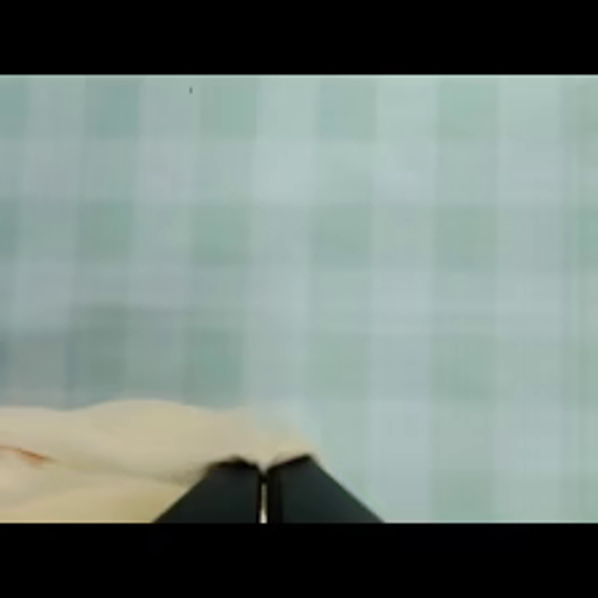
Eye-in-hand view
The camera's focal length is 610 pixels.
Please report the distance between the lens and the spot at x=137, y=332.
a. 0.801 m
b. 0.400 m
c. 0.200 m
b
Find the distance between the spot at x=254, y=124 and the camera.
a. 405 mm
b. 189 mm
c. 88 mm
a
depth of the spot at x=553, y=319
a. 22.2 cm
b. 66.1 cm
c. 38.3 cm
c
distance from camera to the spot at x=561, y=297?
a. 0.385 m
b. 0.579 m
a
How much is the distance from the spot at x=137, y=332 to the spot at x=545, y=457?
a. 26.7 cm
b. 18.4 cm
a
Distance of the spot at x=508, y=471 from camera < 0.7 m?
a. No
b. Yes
b
